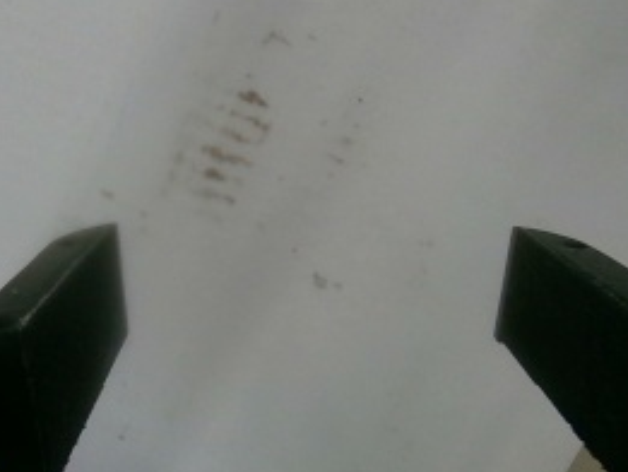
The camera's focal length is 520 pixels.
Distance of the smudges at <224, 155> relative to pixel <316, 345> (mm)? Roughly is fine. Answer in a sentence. It's about 114 mm.
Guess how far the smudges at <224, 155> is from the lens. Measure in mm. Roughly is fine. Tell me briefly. Maybe 277 mm.
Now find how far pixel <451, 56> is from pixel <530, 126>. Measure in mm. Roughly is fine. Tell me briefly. Around 54 mm, point to point.
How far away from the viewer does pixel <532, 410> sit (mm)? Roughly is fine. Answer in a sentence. I'd say 287 mm.
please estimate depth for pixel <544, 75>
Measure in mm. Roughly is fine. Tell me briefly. 276 mm.
